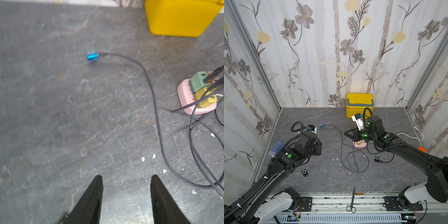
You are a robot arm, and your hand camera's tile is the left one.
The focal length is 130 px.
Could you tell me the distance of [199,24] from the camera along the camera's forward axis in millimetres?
395

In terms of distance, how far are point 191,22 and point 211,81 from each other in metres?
0.229

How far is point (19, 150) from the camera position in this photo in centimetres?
29.0

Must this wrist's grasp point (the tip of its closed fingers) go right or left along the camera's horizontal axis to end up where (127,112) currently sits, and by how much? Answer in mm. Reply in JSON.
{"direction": "right", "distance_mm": 35}

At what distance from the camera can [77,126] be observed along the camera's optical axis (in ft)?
1.031

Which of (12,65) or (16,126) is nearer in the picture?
(16,126)

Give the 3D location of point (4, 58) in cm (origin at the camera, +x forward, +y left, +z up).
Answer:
(35.2, 27.4, 13.0)

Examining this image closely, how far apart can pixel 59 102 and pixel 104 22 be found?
0.296m

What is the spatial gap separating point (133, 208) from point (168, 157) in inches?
5.39

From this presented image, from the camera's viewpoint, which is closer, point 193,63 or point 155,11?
point 155,11

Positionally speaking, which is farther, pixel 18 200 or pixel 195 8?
pixel 195 8

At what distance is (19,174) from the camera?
277 mm

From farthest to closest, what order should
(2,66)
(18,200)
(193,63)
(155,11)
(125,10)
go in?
(125,10), (193,63), (155,11), (2,66), (18,200)

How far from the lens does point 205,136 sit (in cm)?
33.2

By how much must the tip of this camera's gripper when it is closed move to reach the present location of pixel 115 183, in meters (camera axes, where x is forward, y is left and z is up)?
(0.188, 0.001, -0.101)

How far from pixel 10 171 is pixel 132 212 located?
0.264 m

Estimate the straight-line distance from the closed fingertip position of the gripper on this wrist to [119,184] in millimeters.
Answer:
214

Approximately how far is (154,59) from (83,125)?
0.293 m

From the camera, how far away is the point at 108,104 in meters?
0.338

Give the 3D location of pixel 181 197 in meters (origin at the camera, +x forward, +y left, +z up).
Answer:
(0.283, -0.165, -0.190)

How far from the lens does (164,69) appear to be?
0.388 m

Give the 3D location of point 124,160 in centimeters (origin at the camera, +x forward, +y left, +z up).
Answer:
(29.9, -3.3, -10.8)

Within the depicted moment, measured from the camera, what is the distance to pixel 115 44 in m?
0.399

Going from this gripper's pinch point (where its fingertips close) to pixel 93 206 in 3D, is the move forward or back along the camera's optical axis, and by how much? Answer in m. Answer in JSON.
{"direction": "back", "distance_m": 0.019}

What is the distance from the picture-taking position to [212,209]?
0.279 metres

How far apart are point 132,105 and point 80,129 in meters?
0.146

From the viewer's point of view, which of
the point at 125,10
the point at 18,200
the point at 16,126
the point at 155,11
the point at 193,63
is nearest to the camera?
the point at 18,200
